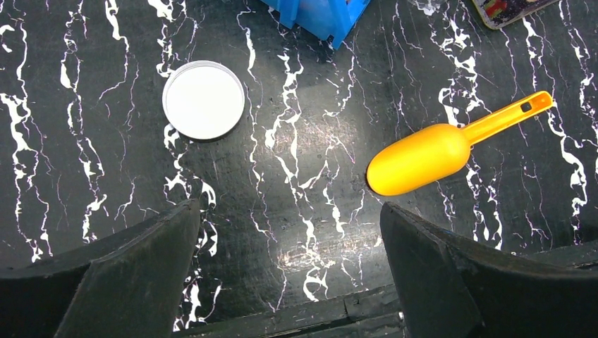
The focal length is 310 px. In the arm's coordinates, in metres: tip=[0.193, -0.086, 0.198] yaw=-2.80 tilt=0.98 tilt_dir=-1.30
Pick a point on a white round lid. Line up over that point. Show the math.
White round lid: at (202, 94)
Spot straight below the gripper: (271, 204)
Gap right in the picture ≈ -0.076 m
Gap up in the picture ≈ 0.117 m
Picture right, in the arm's axes = (cos(yaw), sin(yaw)) = (cos(-2.80), sin(-2.80)) = (-0.942, -0.335)
Picture up, in the arm's axes = (-sin(yaw), cos(yaw)) = (0.335, -0.942)
Move = gap right * picture right + gap up * picture up = -0.076 * (-0.942, -0.335) + 0.117 * (0.335, -0.942) = (0.111, -0.085) m
Target = tip + move = (0.193, -0.086) + (0.111, -0.085) = (0.304, -0.171) m
Length of the move = sqrt(0.111^2 + (-0.085)^2) = 0.140 m
Lined up before the move (within 0.02 m)? 0.140 >= 0.02, so no
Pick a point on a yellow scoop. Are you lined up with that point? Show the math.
Yellow scoop: at (426, 156)
Spot straight below the gripper: (271, 204)
Gap right in the picture ≈ 0.161 m
Gap up in the picture ≈ 0.051 m
Picture right, in the arm's axes = (cos(yaw), sin(yaw)) = (cos(-2.80), sin(-2.80)) = (-0.942, -0.335)
Picture up, in the arm's axes = (-sin(yaw), cos(yaw)) = (0.335, -0.942)
Move = gap right * picture right + gap up * picture up = 0.161 * (-0.942, -0.335) + 0.051 * (0.335, -0.942) = (-0.135, -0.102) m
Target = tip + move = (0.193, -0.086) + (-0.135, -0.102) = (0.058, -0.188) m
Length of the move = sqrt((-0.135)^2 + (-0.102)^2) = 0.169 m
Lined up (within 0.02 m)? 0.169 >= 0.02, so no
